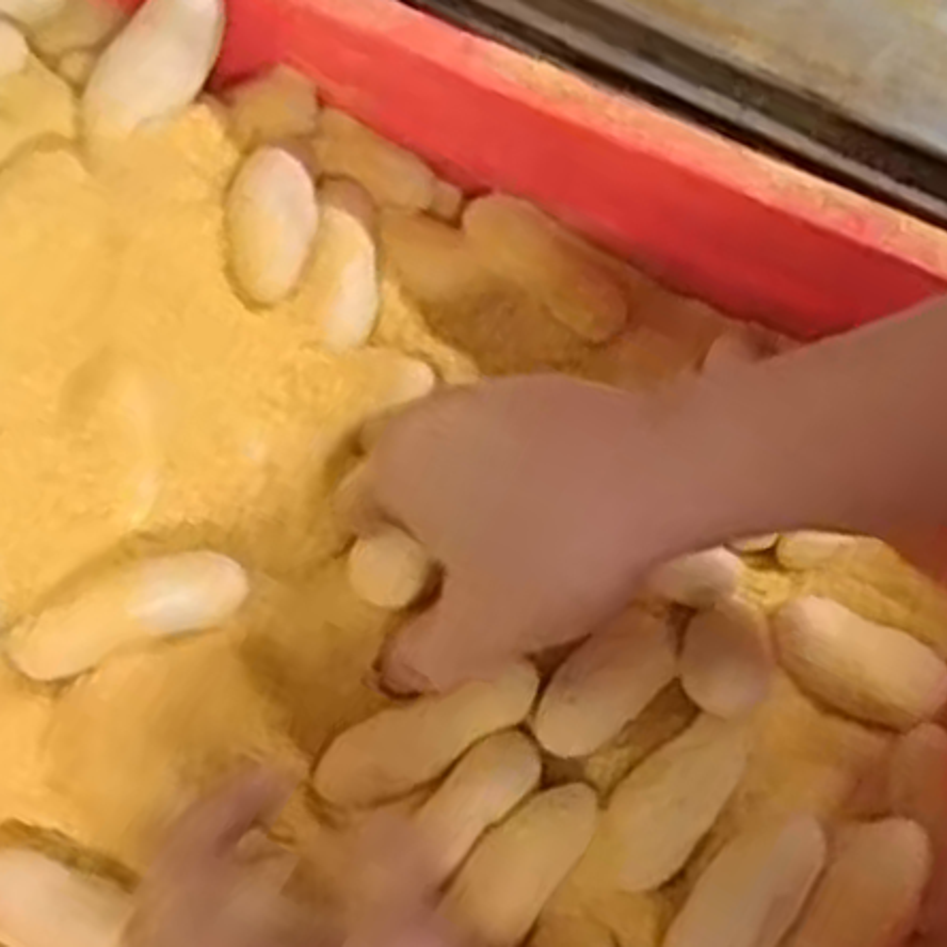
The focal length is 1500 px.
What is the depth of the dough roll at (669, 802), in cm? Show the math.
Edges: (746, 718), (624, 889)
Physical span ≈ 6.7 cm
Span in the image = √((746 − 624)² + (889 − 718)²) = 210 px
Distance from the camera = focal length × physical span ÷ span in the image = 1500 × 6.7 ÷ 210 = 47.9 cm
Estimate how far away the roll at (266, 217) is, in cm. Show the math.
Edges: (272, 146), (272, 306)
Physical span ≈ 5.7 cm
Span in the image = 306 − 146 = 160 px
Distance from the camera = focal length × physical span ÷ span in the image = 1500 × 5.7 ÷ 160 = 53.4 cm
